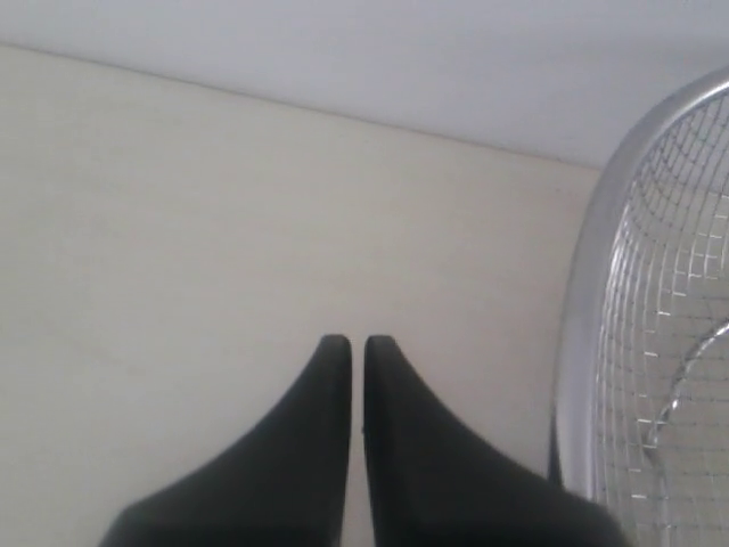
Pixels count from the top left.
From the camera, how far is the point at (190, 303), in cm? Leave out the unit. 18.9
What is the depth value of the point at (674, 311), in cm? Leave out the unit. 19.4
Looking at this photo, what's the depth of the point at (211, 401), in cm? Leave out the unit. 17.2
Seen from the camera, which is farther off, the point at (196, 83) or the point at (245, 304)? point at (196, 83)
